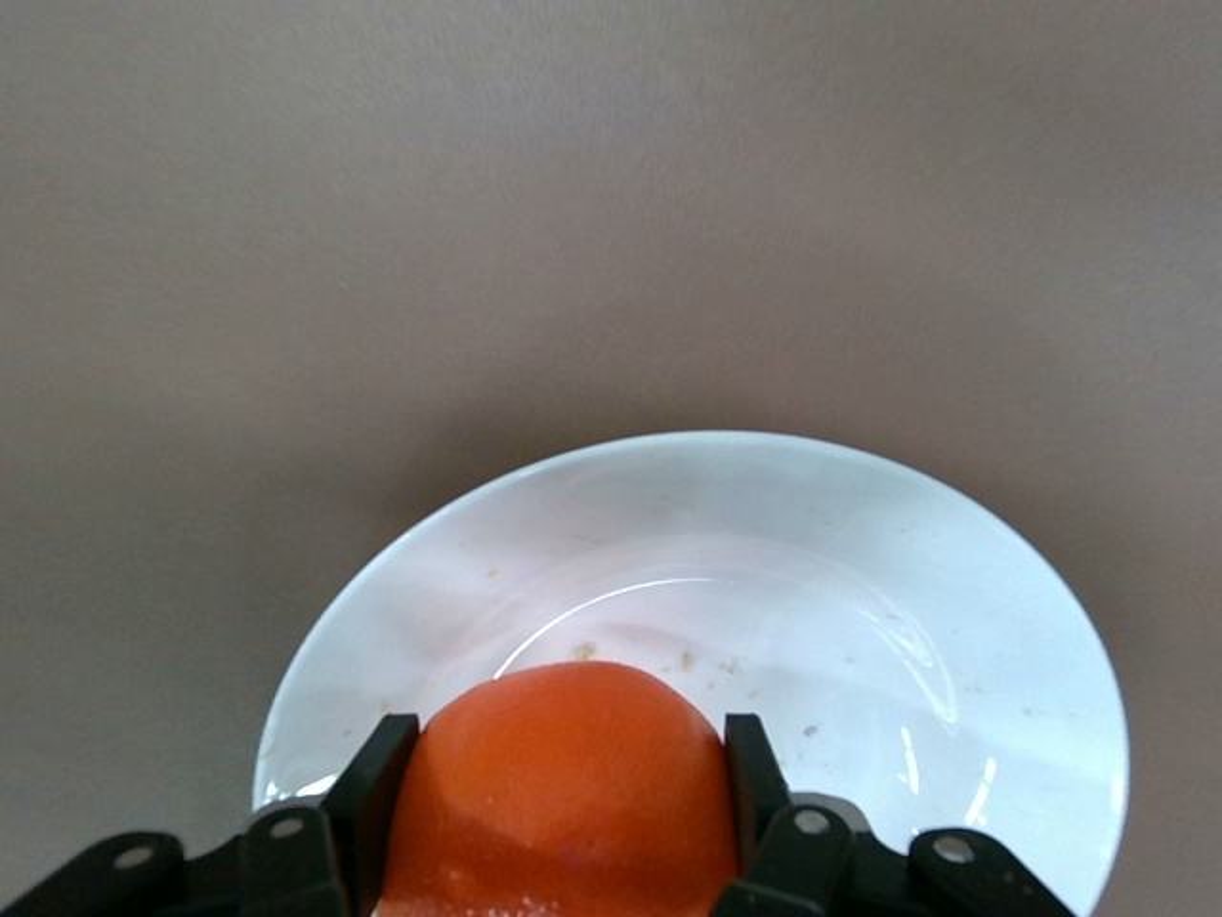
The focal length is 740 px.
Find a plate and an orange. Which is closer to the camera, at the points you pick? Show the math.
Plate: at (804, 583), depth ≈ 19.8 cm
Orange: at (566, 791), depth ≈ 11.9 cm
Depths: 11.9 < 19.8
Closer: orange
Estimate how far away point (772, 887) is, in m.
0.091
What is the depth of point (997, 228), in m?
0.180
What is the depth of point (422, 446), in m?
0.192
